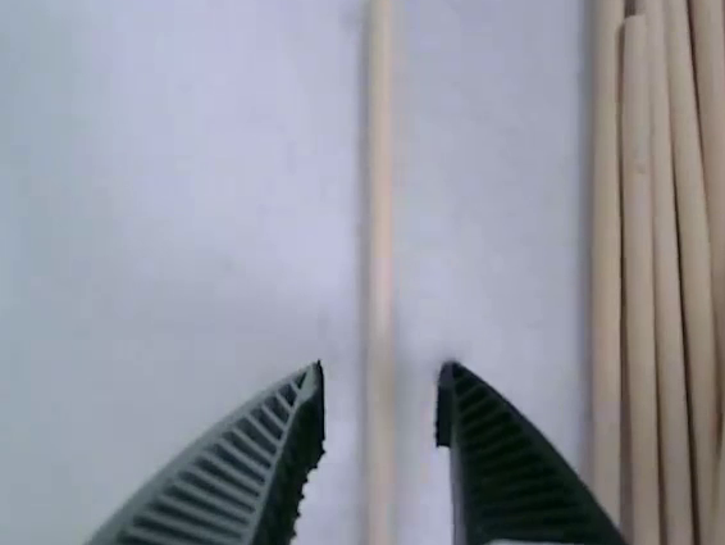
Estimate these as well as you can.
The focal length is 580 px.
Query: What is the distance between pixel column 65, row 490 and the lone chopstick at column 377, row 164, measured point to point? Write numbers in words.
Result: twelve centimetres
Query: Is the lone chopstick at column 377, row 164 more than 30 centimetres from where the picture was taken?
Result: no
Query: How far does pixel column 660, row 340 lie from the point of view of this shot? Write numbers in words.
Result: fourteen centimetres
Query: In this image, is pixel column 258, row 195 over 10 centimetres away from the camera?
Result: yes
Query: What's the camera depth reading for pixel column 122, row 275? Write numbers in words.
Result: fifteen centimetres
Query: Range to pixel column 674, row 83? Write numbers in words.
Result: thirteen centimetres
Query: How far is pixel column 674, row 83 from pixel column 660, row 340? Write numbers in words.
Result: six centimetres
